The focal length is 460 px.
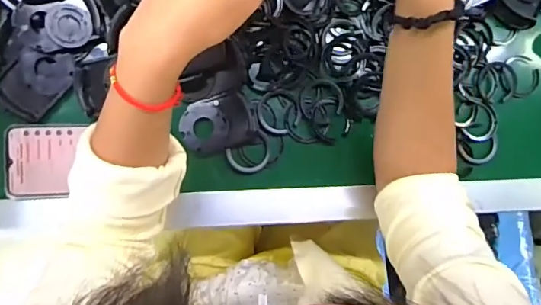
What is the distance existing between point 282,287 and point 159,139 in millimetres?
314

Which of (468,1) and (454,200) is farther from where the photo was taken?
(468,1)

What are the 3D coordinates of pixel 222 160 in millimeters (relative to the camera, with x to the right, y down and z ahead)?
(-53, 9, 503)

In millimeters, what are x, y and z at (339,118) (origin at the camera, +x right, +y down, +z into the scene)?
(79, -39, 524)

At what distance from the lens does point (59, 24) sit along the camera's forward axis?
1.517ft

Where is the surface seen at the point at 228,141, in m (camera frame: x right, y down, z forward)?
(-0.046, -0.012, 0.502)

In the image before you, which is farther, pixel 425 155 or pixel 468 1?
pixel 468 1

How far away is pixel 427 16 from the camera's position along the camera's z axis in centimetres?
34.2

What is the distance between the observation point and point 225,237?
628 millimetres

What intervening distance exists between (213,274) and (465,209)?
1.107ft

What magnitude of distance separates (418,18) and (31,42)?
0.377 m

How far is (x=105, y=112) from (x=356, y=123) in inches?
11.28

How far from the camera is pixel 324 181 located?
1.704 feet

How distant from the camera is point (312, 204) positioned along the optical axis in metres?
0.612

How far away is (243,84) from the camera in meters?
0.508

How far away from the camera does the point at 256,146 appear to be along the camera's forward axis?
511 mm

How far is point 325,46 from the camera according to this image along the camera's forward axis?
20.53 inches

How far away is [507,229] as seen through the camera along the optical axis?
1200mm

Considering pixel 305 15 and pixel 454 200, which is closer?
pixel 454 200

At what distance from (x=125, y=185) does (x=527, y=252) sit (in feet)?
3.698

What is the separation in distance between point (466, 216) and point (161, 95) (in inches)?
11.69
